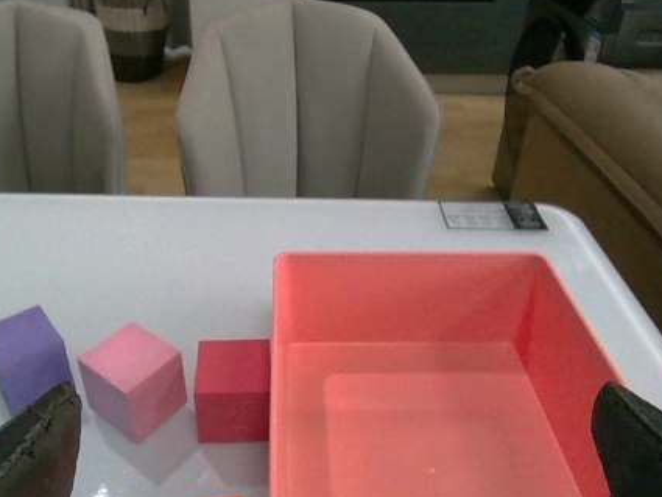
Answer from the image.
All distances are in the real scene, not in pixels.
Now find how far the spot at pixel [186, 159] is from the spot at pixel [19, 337].
Answer:
54.0 cm.
Answer this for the image: the spot at pixel [186, 159] closer to the camera than the spot at pixel [19, 337]? (yes/no)
Answer:
No.
Tell me by how much the spot at pixel [636, 198] is farther from the camera than the spot at pixel [137, 469].
Answer:
70.1 cm.
From where the camera stands, is the spot at pixel [186, 454] or the spot at pixel [363, 106] closer?
Answer:
The spot at pixel [186, 454].
What's the z-distance of the spot at pixel [246, 170] from the camera?
Answer:
110.5 cm.
Measure how far the spot at pixel [636, 198] and the spot at pixel [246, 170] are from each other.
Answer:
71.9 cm.
